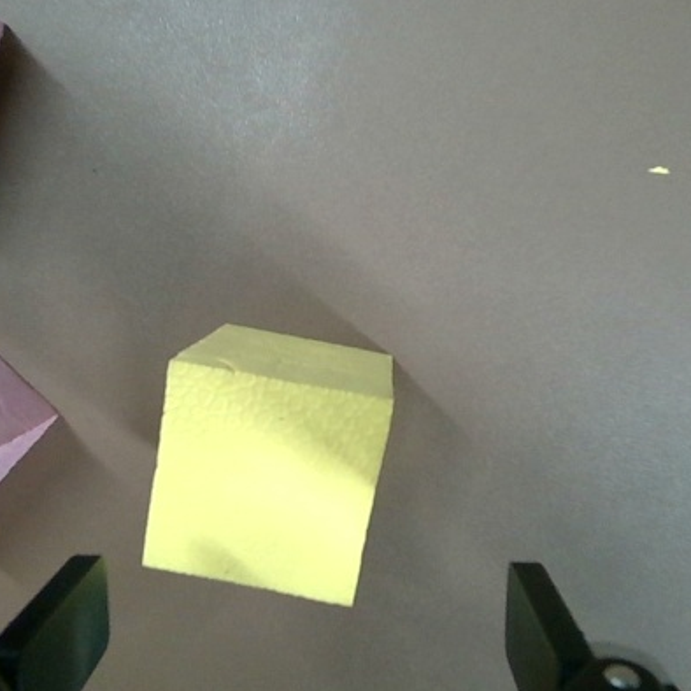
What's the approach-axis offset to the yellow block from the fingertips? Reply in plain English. Around 0.018 m to go.
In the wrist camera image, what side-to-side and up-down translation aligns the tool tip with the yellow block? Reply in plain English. Just 0.011 m left and 0.028 m up.
